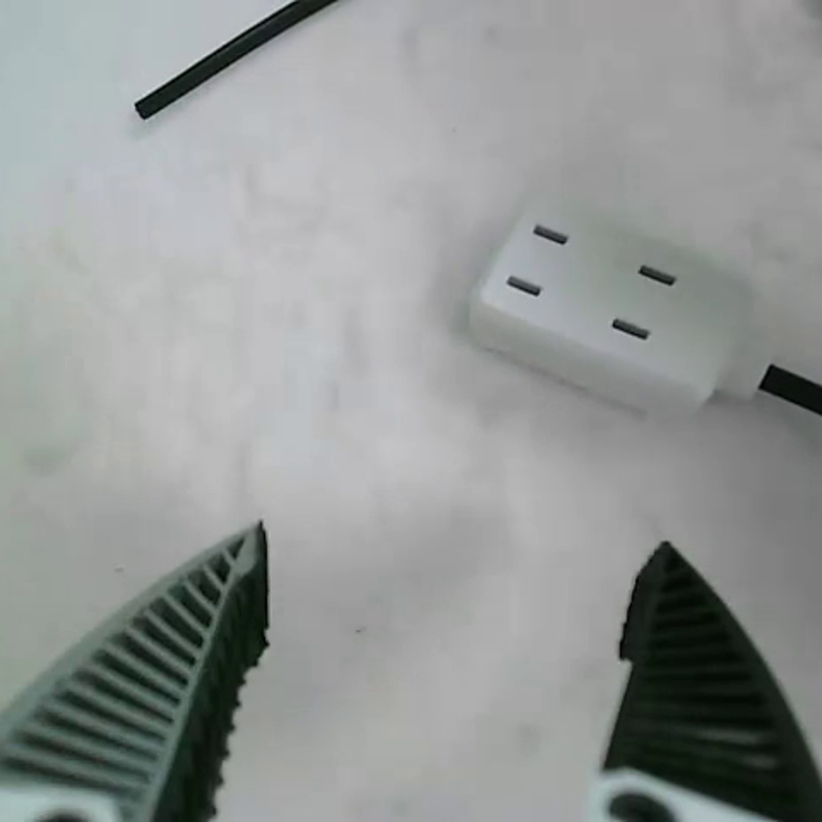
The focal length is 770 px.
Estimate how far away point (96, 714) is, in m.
0.087
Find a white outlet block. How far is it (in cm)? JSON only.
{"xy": [612, 312], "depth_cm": 16.4}
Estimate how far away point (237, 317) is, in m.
0.188
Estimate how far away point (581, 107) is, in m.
0.180
